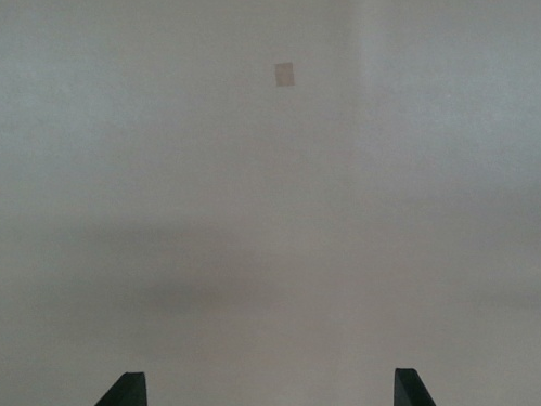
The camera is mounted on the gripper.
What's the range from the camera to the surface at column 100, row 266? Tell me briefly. The distance between the lens and the surface at column 100, row 266 is 0.610 m.
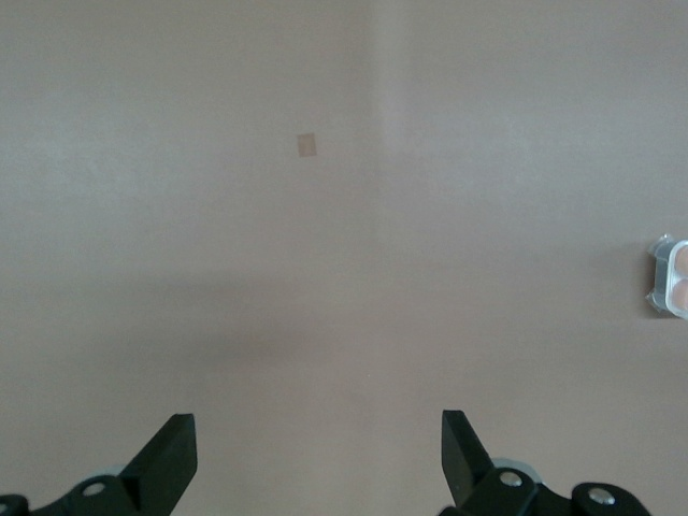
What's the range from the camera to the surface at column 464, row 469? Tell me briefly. The distance between the lens and the surface at column 464, row 469 is 0.119 m.
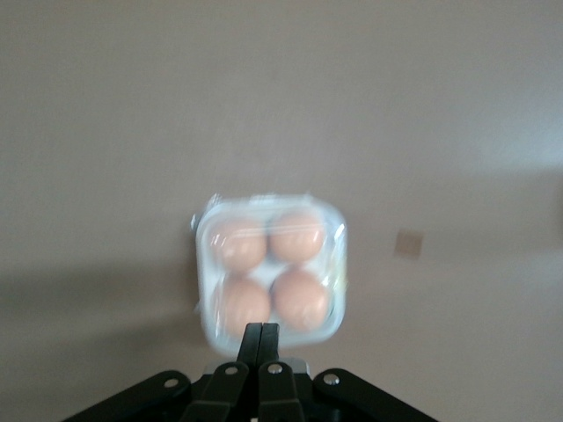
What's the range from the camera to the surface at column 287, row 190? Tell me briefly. The distance between the lens and the surface at column 287, row 190 is 0.293 m.
